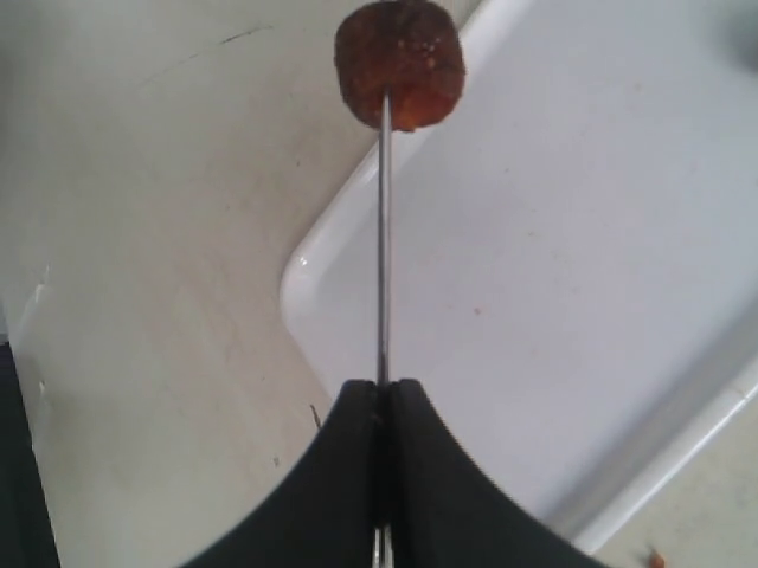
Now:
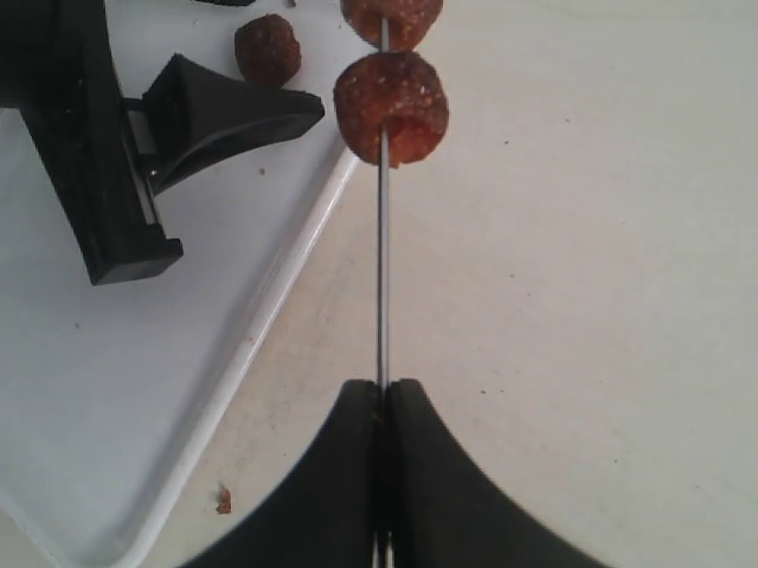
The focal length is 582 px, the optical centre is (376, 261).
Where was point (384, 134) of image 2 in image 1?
moved
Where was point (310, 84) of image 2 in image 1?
out of view
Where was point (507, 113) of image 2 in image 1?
out of view
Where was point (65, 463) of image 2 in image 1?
hidden
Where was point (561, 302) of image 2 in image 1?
out of view
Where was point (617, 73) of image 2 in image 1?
out of view
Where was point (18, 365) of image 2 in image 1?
[405, 336]
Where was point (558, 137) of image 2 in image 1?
out of view
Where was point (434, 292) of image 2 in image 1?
out of view
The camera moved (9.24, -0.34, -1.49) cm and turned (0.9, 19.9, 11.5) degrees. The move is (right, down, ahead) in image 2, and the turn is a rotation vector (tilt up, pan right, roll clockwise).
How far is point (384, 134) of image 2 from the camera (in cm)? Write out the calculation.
In image 1: it moved, so can't triangulate
Depth by eye ≈ 11.6 cm
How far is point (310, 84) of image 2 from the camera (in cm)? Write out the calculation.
In image 1: out of view, so can't triangulate
Depth by eye ≈ 23.7 cm
